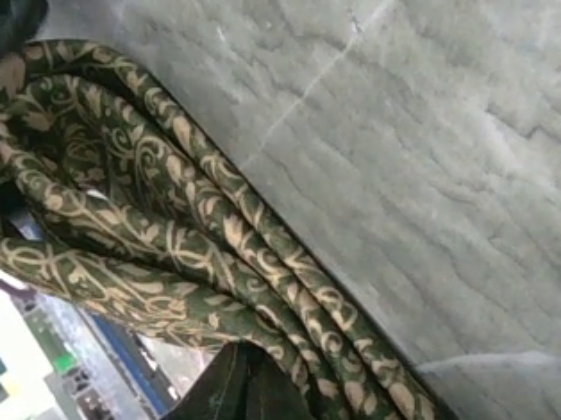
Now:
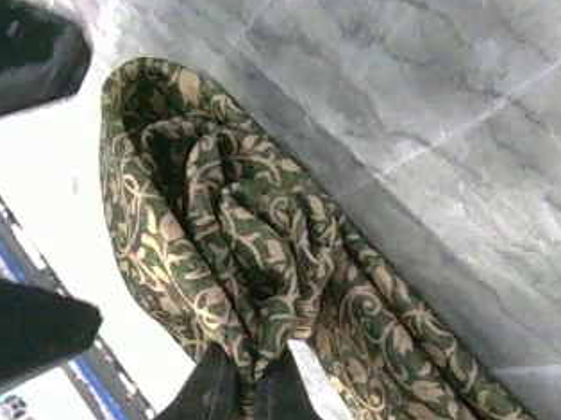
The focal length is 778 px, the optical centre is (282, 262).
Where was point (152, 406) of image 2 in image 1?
[172, 383]
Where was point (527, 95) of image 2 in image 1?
out of view
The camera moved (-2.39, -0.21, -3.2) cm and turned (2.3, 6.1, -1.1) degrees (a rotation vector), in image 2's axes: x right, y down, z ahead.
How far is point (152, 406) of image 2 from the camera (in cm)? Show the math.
Same point in image 1: (172, 383)
Lens distortion: small
Without the rotation = (172, 383) rotated by (-2.3, -6.1, 1.1) degrees = (82, 415)
Disparity in x = 82 − 152 = -70 px
Pixels from centre = 82 − 282 = -200 px
Depth = (focal length × move right − pixels from centre × move ahead) ÷ disparity = (778 × (-2.39) − (-200) × (-3.2)) ÷ (-70) = (-1859.42 − 640) ÷ (-70) = -2499.42 ÷ (-70) = 35.7 cm
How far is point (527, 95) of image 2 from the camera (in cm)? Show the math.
Same point in image 1: out of view, so can't triangulate
Depth ≈ 9.7 cm
